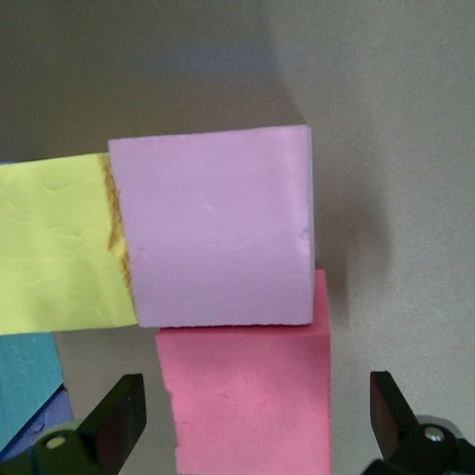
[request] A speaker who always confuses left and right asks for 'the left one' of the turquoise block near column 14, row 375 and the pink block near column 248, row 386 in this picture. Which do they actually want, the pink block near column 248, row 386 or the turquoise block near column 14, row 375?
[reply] the pink block
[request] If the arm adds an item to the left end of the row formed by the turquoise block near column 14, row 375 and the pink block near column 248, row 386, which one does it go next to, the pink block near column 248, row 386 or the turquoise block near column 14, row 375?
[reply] the turquoise block
